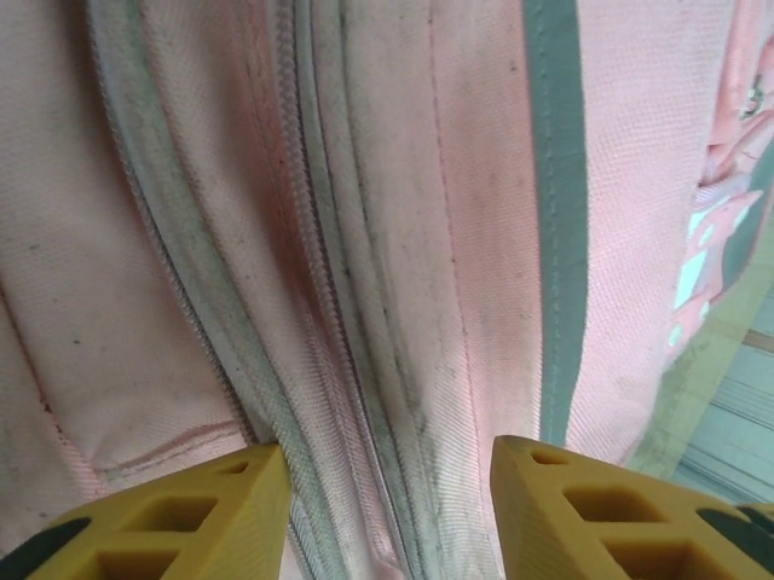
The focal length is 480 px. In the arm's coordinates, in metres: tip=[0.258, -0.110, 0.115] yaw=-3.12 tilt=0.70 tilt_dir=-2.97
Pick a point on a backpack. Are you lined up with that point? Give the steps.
Backpack: pixel (261, 214)
Spot straight below the gripper: (361, 439)
Gap right in the image ~ -0.014 m
Gap up in the image ~ 0.049 m
Image right, in the arm's axes = (cos(yaw), sin(yaw)) = (cos(-3.12), sin(-3.12)) = (-1.000, -0.022)
Image up, in the arm's axes = (-sin(yaw), cos(yaw)) = (0.022, -1.000)
Move = gap right * image right + gap up * image up = -0.014 * (-1.000, -0.022) + 0.049 * (0.022, -1.000) = (0.015, -0.049) m
Goal = tip + move = (0.258, -0.110) + (0.015, -0.049) = (0.273, -0.159) m
Distance to move = sqrt(0.015**2 + (-0.049)**2) = 0.051 m
Lined up (within 0.02 m)? 0.051 >= 0.02, so no
